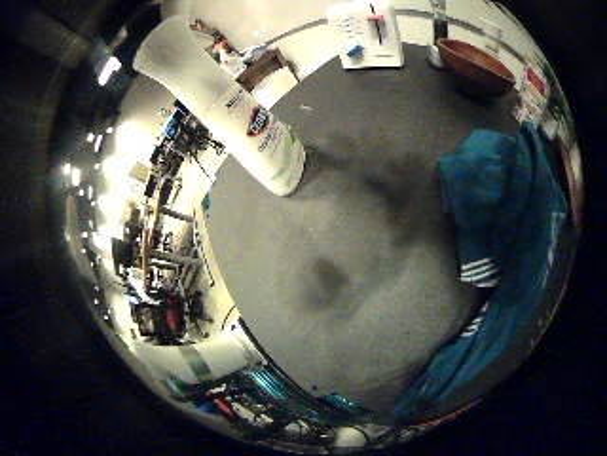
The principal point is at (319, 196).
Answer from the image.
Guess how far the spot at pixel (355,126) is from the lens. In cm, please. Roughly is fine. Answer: The spot at pixel (355,126) sits about 23 cm away.
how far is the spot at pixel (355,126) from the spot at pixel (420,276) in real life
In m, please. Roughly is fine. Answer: Estimated: 0.23 m.
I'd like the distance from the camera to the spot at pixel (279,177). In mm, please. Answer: Depth: 185 mm.
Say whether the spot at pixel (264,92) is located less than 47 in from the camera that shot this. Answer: yes
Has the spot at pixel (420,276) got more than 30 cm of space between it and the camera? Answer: no
